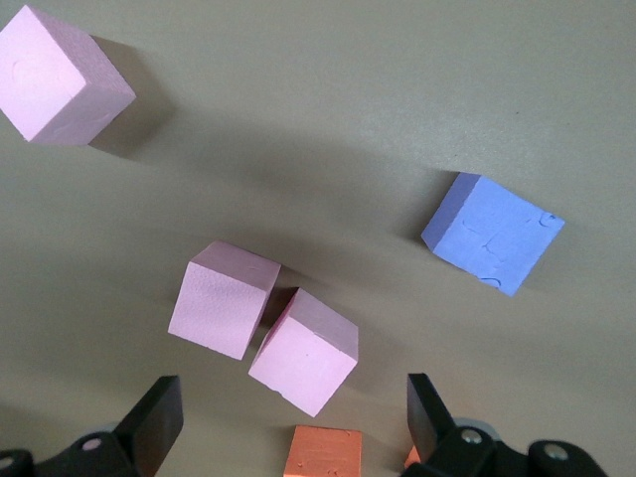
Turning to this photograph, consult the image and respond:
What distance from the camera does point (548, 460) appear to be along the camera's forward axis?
0.09m

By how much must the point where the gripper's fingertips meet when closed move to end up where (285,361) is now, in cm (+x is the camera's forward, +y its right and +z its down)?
(11.9, -1.4, 2.9)

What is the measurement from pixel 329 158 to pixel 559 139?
0.568 ft

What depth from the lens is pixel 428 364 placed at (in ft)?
1.10

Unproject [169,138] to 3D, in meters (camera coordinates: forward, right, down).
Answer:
(0.315, -0.124, -0.083)

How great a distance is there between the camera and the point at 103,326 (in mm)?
361

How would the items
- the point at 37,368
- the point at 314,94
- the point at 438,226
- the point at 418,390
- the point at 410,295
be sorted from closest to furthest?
the point at 418,390 < the point at 438,226 < the point at 314,94 < the point at 410,295 < the point at 37,368

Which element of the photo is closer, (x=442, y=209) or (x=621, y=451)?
(x=442, y=209)

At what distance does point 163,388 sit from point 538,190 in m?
0.29

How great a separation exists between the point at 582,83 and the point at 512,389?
250mm

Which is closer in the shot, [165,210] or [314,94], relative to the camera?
[314,94]

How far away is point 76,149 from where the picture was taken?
1.066 feet

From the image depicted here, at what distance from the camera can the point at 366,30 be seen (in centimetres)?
28.2

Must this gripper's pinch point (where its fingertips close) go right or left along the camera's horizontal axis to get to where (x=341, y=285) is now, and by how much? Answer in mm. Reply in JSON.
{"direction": "right", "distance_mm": 29}

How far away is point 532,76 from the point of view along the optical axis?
27.7cm

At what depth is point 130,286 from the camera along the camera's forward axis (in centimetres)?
34.9

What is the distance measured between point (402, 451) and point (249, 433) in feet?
0.48

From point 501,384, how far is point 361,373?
0.399 ft

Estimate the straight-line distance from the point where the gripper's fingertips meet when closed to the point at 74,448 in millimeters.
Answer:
83

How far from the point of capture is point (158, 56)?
301mm

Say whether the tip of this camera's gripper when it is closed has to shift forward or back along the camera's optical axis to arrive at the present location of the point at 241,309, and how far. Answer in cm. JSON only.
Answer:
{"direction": "forward", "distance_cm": 10.9}

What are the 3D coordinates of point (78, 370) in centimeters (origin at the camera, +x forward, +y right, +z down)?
(37.5, -23.8, 12.8)

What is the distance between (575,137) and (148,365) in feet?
1.35

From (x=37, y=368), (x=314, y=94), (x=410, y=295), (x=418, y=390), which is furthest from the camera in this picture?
(x=37, y=368)

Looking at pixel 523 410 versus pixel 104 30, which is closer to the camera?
pixel 104 30

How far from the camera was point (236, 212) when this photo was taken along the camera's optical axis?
32.3cm

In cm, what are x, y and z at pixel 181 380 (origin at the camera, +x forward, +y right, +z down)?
(36.5, -13.2, 13.4)
